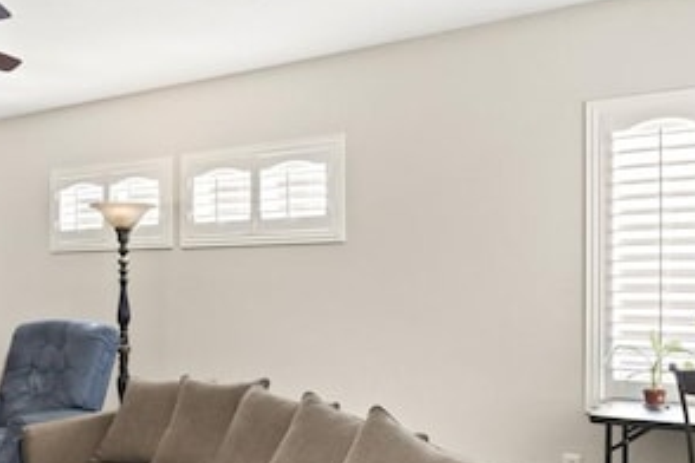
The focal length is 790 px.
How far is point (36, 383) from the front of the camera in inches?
176

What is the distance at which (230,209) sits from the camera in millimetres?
5388

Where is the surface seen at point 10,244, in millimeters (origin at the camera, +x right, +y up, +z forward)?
(-2921, -103, 6424)

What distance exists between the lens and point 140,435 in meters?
3.54

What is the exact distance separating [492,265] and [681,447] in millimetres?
1250

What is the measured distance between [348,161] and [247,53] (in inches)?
36.8

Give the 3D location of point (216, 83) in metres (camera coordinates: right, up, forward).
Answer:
(-0.94, 1.04, 5.54)

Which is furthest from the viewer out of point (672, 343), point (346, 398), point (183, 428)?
point (346, 398)

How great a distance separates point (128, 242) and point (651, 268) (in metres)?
3.45

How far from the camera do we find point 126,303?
16.9 feet

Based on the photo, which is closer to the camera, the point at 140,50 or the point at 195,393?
the point at 195,393

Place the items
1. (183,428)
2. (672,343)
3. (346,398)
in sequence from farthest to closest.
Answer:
(346,398) > (672,343) > (183,428)

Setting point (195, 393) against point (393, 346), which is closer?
point (195, 393)

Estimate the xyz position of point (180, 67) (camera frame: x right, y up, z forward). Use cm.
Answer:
(-113, 110, 521)

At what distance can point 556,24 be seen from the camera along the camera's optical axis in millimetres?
4496

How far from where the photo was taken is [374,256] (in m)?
4.84

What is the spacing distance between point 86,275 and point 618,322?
382cm

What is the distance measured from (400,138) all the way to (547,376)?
158 cm

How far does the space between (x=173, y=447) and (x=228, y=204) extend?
2354 millimetres

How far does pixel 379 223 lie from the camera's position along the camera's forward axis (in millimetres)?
4841

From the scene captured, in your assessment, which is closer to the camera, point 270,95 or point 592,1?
point 592,1

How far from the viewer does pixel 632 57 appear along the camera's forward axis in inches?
170

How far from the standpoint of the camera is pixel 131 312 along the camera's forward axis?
569cm
